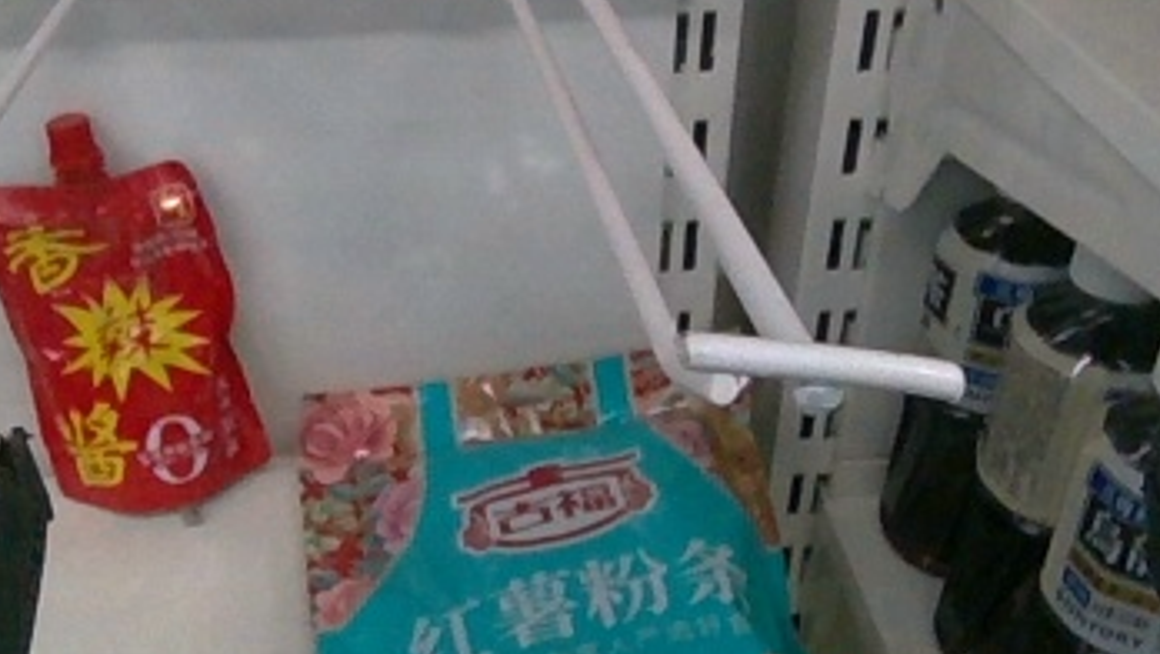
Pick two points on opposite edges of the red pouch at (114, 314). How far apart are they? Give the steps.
True size ≈ 8.6 cm
Endpoints: (21, 346), (227, 276)
Apparent size = √((227 - 21)² + (346 - 276)²) = 218 px
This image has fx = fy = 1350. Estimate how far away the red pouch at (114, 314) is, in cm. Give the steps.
Depth = focal length · true size / apparent size = 1350 · 8.6 / 218 = 53.3 cm
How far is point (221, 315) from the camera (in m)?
0.55
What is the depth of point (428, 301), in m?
0.57
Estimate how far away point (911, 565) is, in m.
0.61
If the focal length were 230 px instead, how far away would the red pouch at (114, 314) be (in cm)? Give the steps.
Depth = focal length · true size / apparent size = 230 · 8.6 / 218 = 9.1 cm
